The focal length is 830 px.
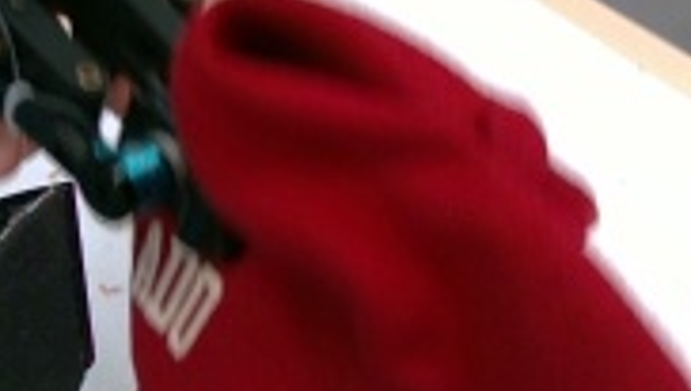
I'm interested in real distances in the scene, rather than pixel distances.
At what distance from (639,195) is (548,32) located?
0.179m

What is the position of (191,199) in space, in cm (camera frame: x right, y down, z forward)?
(-3.3, 0.1, 17.7)

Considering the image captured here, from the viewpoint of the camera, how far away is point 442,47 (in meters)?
0.558

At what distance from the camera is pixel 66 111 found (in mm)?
177

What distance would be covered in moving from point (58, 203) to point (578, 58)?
49.9cm

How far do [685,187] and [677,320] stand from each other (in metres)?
0.100

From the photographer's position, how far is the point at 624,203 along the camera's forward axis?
43.3cm

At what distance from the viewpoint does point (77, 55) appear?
0.608ft

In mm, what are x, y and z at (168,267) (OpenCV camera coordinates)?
(-40, 16, 186)

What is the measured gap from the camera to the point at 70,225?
3.81 inches

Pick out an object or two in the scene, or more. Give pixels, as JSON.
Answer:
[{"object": "cap", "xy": [370, 351]}]

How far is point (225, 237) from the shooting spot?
0.174 m

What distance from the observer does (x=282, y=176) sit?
0.447 ft

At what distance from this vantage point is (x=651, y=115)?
49.6cm
